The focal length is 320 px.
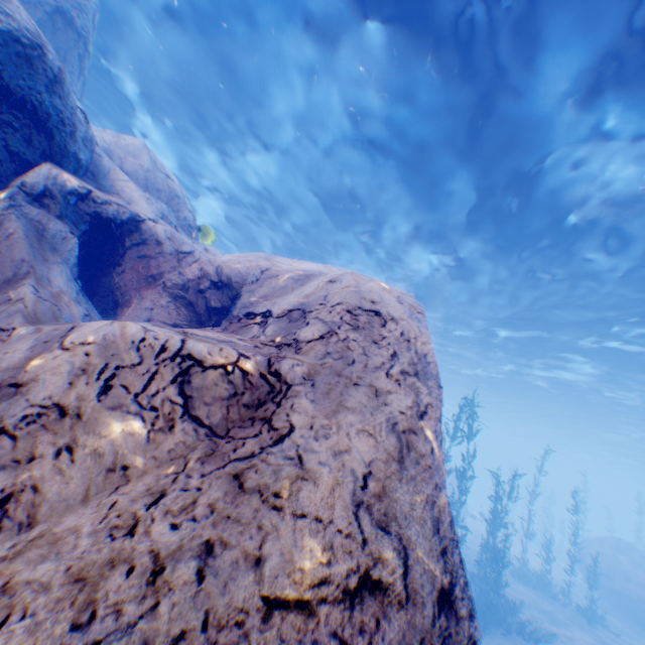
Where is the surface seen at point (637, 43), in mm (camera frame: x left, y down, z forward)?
(-6184, -5471, 6332)

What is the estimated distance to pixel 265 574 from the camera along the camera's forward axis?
1565 mm

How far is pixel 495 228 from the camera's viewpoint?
12.2 metres

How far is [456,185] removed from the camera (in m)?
11.0

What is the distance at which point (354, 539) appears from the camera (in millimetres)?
1814

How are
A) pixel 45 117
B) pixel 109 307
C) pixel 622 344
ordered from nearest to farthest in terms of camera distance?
pixel 45 117, pixel 109 307, pixel 622 344

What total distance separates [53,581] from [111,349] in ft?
4.39

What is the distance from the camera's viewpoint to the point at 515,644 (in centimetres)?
1116

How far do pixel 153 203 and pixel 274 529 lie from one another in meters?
6.37

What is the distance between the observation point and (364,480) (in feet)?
6.76

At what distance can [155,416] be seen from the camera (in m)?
2.25

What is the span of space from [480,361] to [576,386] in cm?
658

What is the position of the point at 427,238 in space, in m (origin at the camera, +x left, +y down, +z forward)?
(-4.63, -3.70, 14.16)

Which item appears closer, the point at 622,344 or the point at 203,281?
the point at 203,281

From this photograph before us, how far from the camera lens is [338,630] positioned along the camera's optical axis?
61.3 inches

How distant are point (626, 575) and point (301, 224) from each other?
26833mm

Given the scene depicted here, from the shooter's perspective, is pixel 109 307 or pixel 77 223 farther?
pixel 109 307

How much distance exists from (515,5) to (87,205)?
8.76 m

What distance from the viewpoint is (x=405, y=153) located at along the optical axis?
10.6 metres

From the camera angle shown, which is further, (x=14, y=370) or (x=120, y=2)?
(x=120, y=2)

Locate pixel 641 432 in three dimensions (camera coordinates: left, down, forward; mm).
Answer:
(-27817, 9624, 28125)

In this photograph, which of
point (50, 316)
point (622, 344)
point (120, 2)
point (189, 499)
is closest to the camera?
point (189, 499)

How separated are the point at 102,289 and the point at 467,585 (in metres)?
5.81
